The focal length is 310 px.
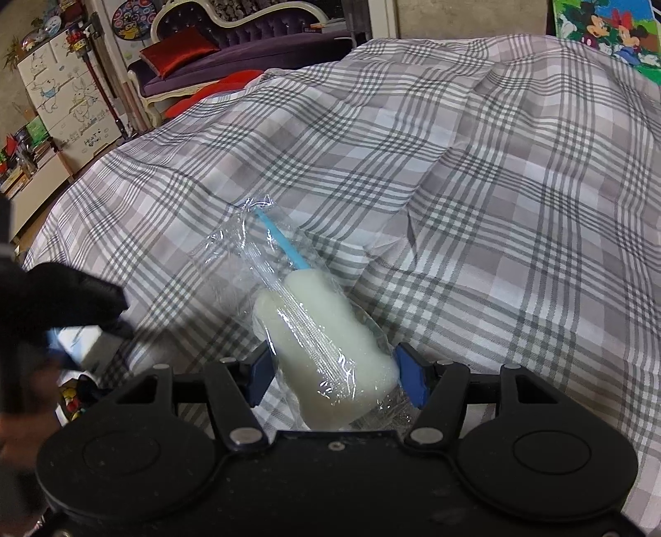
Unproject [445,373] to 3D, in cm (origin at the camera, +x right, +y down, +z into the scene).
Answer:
(3.2, 3.0, 8.4)

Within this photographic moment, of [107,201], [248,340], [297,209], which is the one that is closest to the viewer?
[248,340]

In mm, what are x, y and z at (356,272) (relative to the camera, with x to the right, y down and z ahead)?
(12, -1, 213)

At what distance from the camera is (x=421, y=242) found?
0.220 meters

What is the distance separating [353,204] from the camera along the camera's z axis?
0.860 feet

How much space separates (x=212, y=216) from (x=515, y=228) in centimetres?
28.1

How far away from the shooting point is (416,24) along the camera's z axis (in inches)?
19.00

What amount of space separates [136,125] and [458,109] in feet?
7.750

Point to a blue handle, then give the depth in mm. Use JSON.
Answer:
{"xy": [281, 239], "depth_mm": 168}

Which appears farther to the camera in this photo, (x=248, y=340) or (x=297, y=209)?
(x=297, y=209)

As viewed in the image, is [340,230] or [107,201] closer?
[340,230]

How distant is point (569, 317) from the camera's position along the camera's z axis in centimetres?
16.1

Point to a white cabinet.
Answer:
(63, 99)

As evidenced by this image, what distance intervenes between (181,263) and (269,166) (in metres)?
0.139

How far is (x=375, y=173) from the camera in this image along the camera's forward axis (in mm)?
286

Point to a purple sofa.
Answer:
(231,46)

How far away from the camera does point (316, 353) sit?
0.401 feet

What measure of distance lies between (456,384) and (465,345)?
0.328ft

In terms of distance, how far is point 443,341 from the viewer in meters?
0.171

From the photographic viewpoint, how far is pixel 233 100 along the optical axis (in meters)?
0.436

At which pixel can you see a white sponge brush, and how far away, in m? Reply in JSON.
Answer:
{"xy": [326, 342], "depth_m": 0.123}
